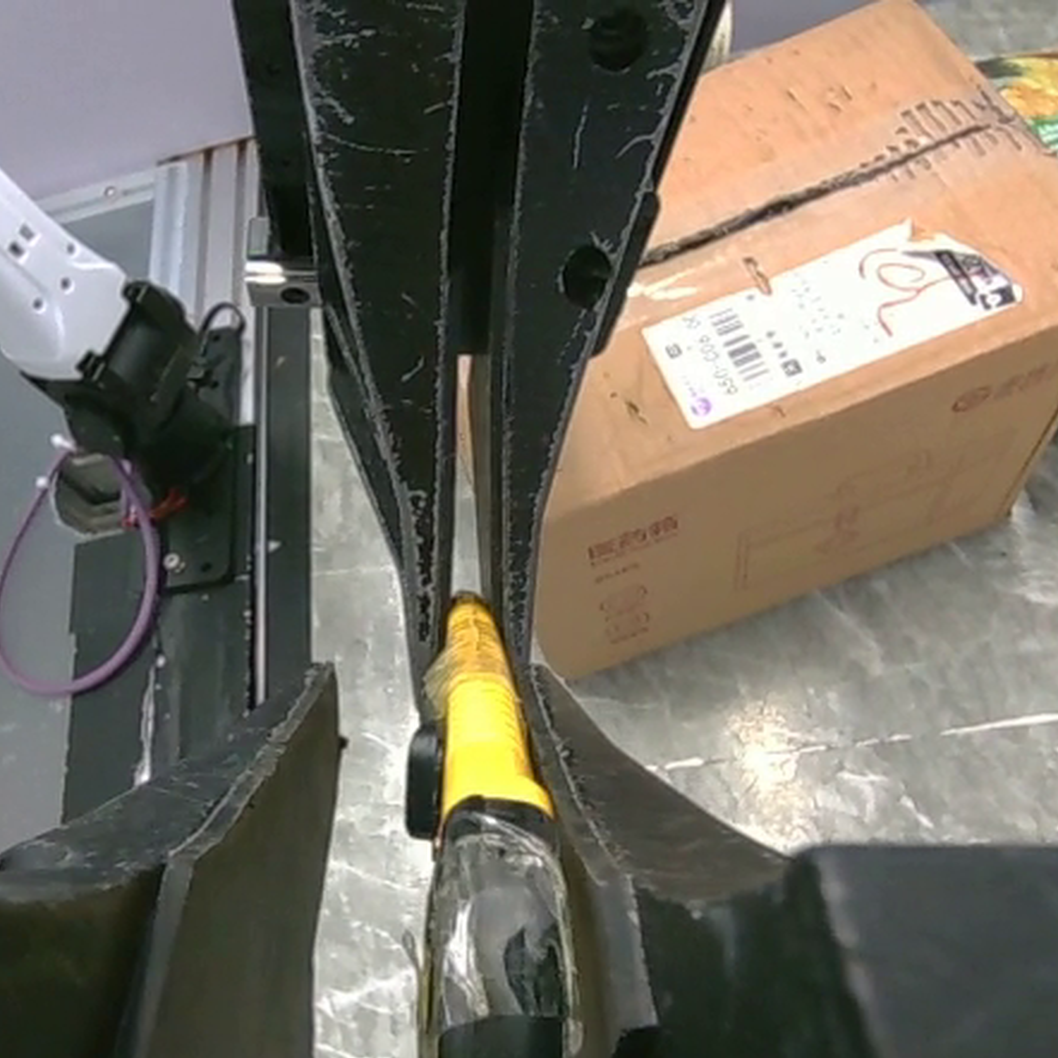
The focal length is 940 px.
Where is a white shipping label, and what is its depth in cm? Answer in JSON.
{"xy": [886, 293], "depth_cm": 35.3}
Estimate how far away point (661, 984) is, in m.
0.049
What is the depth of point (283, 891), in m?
0.106
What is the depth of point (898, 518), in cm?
44.7
